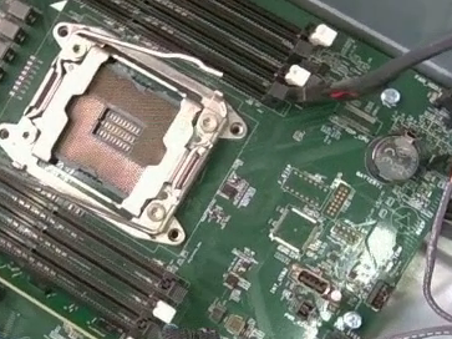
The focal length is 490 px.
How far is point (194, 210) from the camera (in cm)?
22.5
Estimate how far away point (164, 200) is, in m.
0.223
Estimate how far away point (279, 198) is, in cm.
22.2
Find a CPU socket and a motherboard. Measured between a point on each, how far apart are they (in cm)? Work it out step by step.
CPU socket: pixel (117, 131), depth ~ 22.8 cm
Motherboard: pixel (42, 165), depth ~ 23.1 cm
Difference in the image plane ~ 3.9 cm
Depth difference = 23.1 - 22.8 = 0.3 cm
Total distance = sqrt(difference in the image plane**2 + depth difference**2) = sqrt(3.9**2 + 0.3**2) = 3.9 cm
